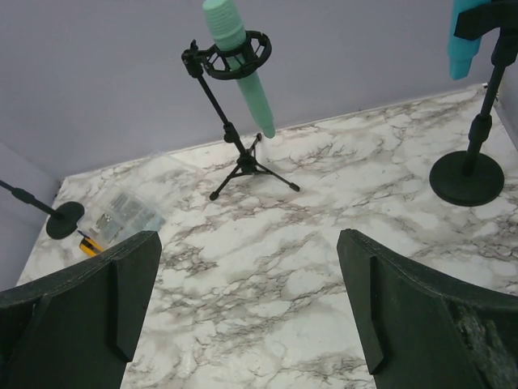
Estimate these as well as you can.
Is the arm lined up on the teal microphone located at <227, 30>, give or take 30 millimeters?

No.

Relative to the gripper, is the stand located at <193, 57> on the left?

Yes.

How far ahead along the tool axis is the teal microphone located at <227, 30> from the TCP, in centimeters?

Approx. 33.5 centimeters.

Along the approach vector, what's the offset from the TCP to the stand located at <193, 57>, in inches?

Approx. 13.7 inches.

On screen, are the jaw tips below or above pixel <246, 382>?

Above.

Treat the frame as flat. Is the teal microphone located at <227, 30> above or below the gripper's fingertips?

Above.

